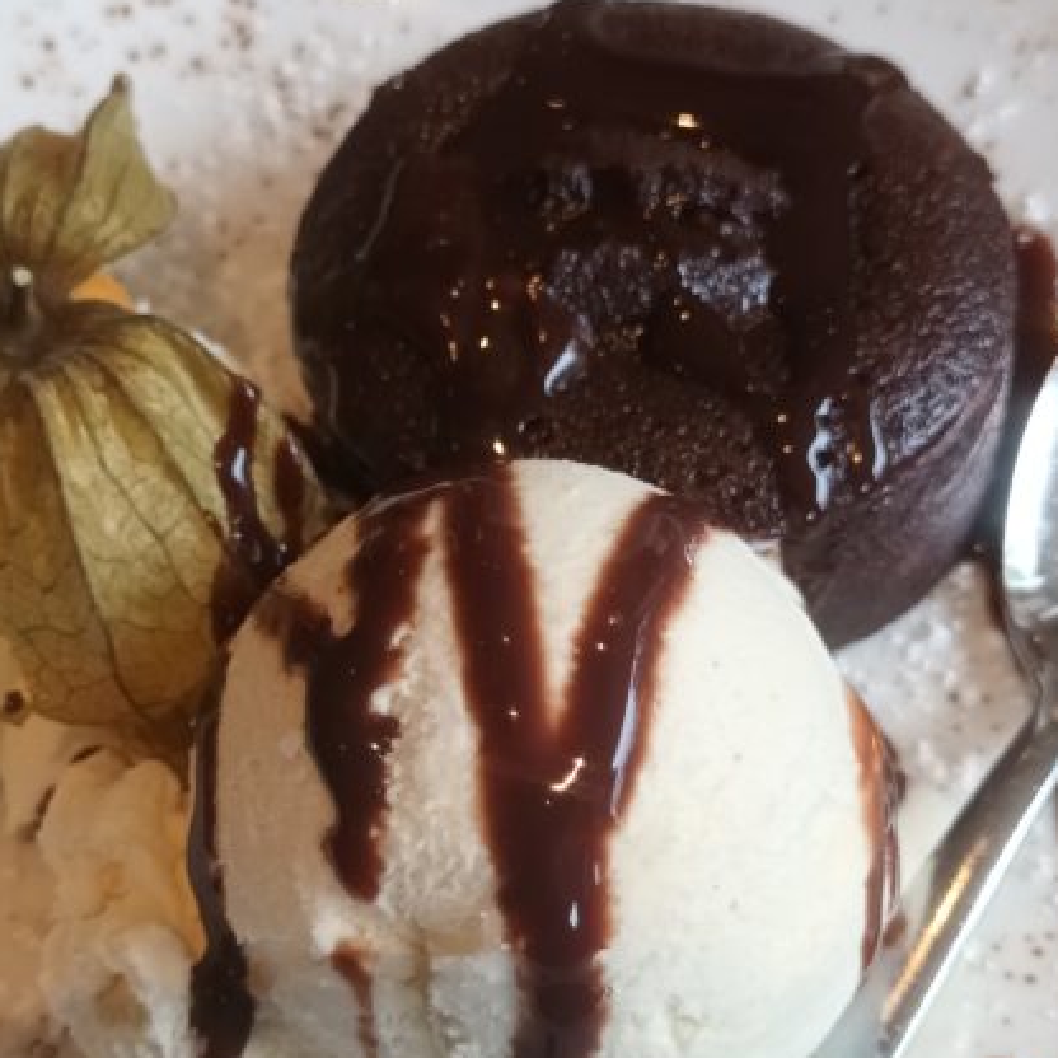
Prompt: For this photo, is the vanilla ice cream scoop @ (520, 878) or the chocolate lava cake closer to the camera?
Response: The vanilla ice cream scoop

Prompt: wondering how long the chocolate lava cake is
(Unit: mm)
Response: 69 mm

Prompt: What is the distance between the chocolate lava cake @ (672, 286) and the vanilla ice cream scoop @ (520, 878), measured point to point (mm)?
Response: 68 mm

